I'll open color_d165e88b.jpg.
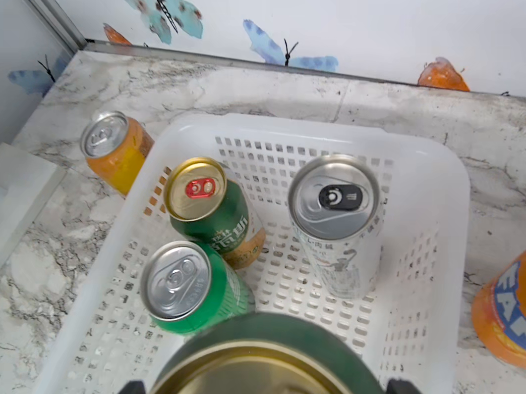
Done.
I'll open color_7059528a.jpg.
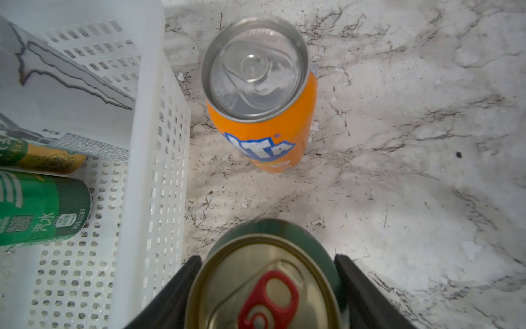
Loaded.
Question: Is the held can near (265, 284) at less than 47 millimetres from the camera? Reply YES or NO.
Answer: NO

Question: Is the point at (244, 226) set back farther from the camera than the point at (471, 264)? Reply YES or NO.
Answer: NO

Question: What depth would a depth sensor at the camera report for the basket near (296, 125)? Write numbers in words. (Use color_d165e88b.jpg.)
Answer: two hundred eighty-nine millimetres

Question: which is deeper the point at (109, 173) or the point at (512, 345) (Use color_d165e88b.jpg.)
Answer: the point at (109, 173)

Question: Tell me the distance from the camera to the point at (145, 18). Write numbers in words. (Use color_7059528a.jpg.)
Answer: one hundred twenty-two millimetres

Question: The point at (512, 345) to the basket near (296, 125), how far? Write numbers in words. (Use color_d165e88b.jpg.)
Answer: two hundred sixteen millimetres

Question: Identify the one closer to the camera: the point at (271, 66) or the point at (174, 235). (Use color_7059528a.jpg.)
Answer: the point at (271, 66)

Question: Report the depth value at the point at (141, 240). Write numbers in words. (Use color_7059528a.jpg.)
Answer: ninety-five millimetres

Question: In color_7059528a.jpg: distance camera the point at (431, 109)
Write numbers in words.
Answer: one hundred eighty-three millimetres

